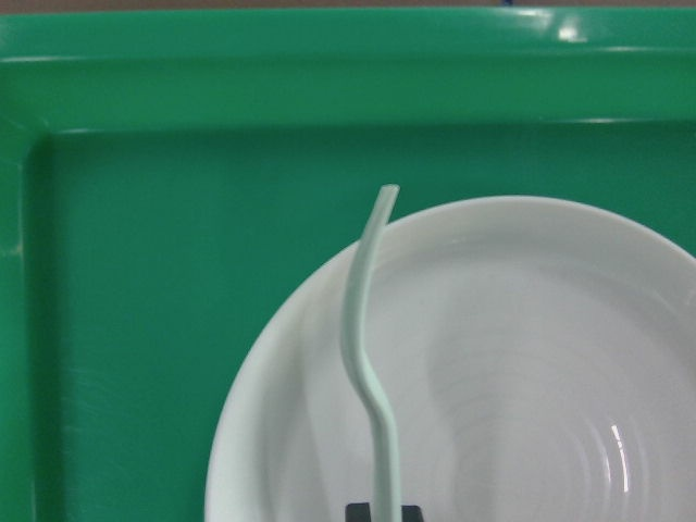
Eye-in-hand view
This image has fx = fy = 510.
[request] Camera distance of the tray floor at <164, 272>, in meters?
[reply] 0.168
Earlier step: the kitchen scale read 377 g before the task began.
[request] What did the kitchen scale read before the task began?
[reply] 377 g
[request] What depth does the camera see the spot at <353, 325> at, in meters?
[reply] 0.167
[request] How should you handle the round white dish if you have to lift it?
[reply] Grip it gently but securely by the rim and keep it level.
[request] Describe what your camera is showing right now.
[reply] A round white dish sits in a green tray, with a thin, wavy, pale green piece in front of it reaching up from the bottom of the view.
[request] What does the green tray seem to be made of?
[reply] Smooth, shiny plastic
